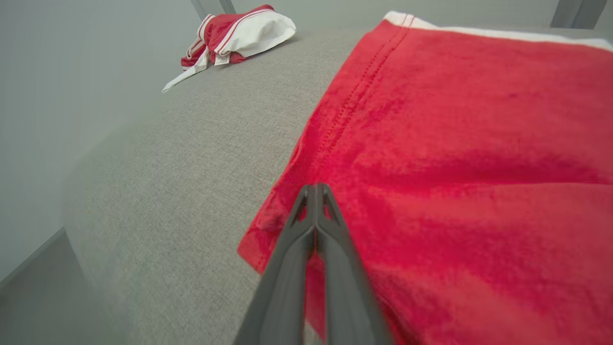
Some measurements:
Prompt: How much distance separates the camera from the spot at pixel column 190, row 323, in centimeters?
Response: 13.2 cm

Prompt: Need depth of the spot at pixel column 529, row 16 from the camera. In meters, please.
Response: 0.382 m

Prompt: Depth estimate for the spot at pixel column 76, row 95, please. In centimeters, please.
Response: 59.9 cm

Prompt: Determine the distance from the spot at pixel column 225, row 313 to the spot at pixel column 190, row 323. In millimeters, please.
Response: 23 mm

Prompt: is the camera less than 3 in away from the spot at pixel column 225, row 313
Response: no

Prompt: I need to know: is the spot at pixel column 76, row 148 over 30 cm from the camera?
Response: yes

